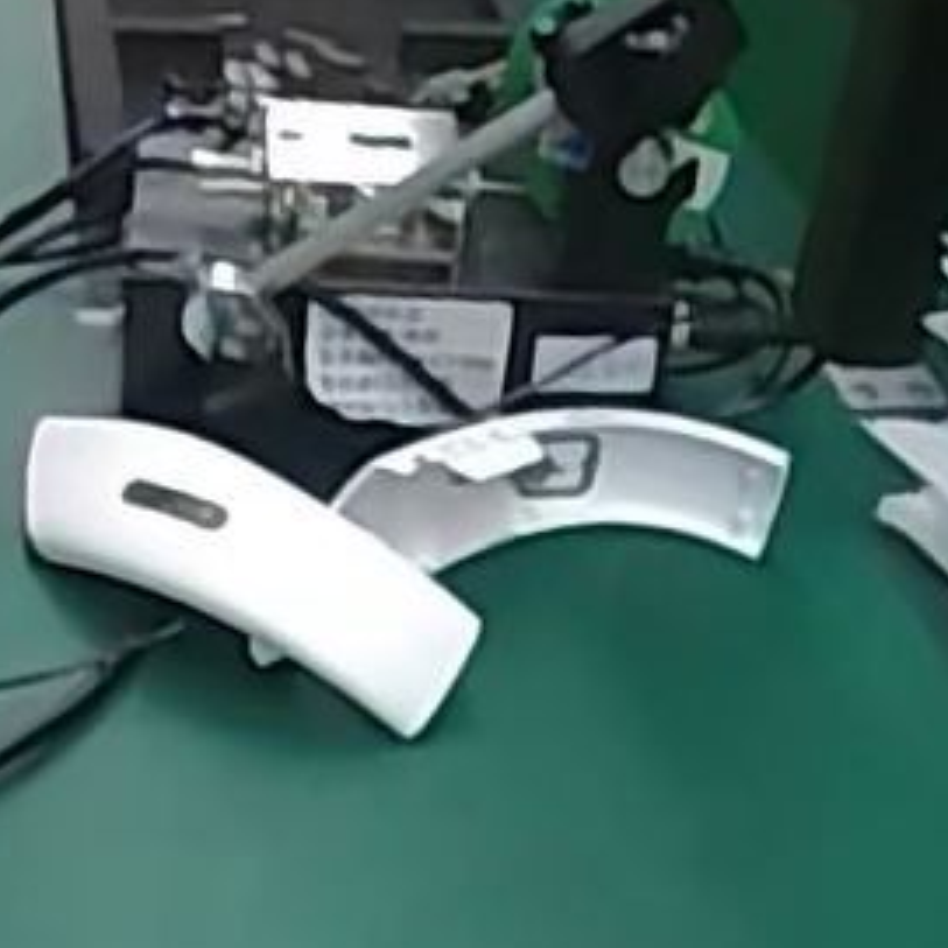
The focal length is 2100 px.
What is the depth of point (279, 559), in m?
0.641
